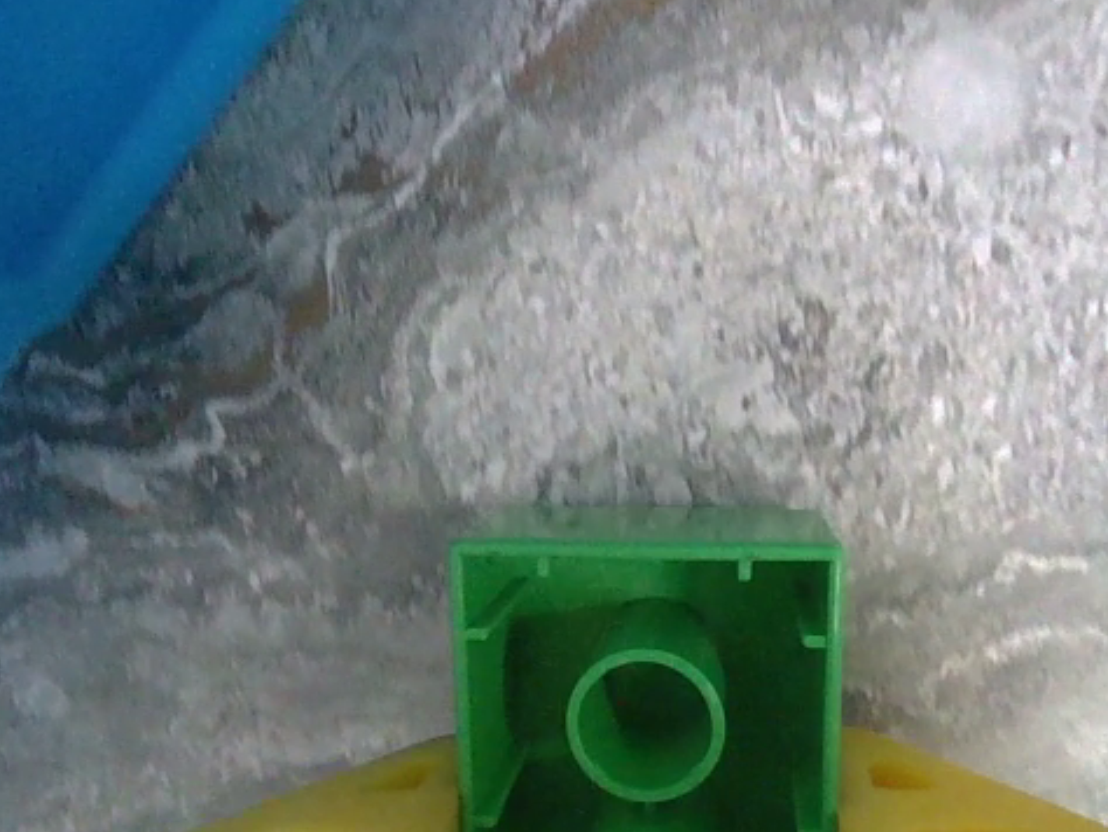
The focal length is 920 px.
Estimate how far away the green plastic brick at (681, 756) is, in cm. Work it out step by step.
Actual span ~ 3.1 cm
Endpoints: (459, 756), (838, 756)
Span in the image = 838 - 459 = 379 px
Distance from the camera = focal length * actual span / span in the image = 920 * 3.1 / 379 = 7.5 cm
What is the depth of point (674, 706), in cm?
8.9
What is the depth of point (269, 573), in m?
0.104
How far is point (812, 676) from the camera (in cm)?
7.7
